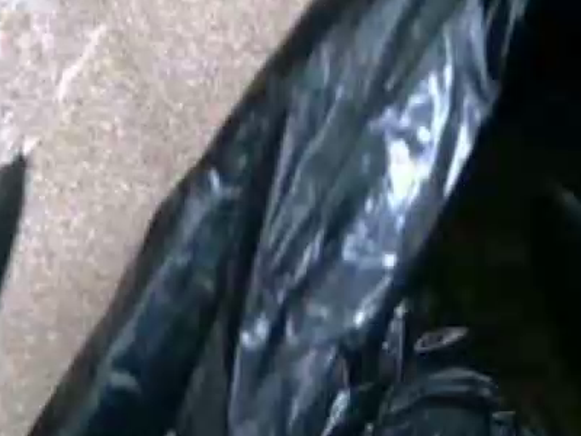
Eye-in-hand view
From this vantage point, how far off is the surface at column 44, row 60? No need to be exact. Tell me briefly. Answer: It's about 34 cm away.
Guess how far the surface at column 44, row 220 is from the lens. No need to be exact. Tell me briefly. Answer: 34 cm from the camera.
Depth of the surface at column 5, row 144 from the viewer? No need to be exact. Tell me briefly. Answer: About 33 cm.
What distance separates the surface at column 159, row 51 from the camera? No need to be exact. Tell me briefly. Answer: 36 cm or so.
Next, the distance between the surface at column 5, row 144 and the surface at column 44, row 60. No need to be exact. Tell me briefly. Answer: About 4 cm.
